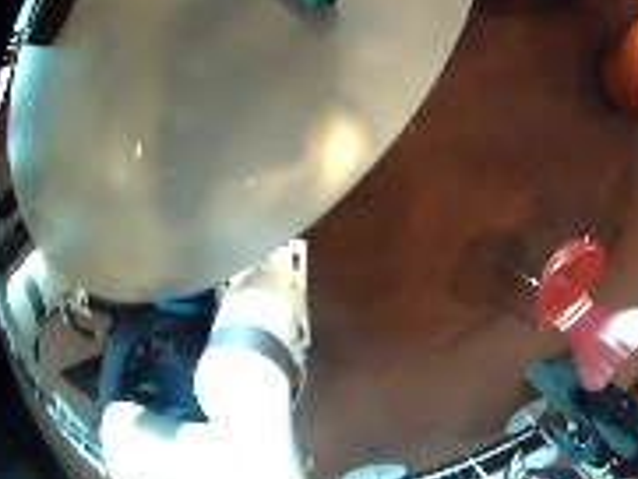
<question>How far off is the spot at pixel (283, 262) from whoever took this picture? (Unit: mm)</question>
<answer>~404 mm</answer>
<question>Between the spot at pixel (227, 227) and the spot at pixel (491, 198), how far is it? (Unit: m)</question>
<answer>~1.192 m</answer>
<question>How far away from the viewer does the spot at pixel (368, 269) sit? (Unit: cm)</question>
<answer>~121.6 cm</answer>
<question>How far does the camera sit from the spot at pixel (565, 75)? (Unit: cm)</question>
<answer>~76.9 cm</answer>
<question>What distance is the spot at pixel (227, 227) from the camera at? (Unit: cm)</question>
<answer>~31.7 cm</answer>
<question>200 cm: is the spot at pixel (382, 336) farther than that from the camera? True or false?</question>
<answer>false</answer>
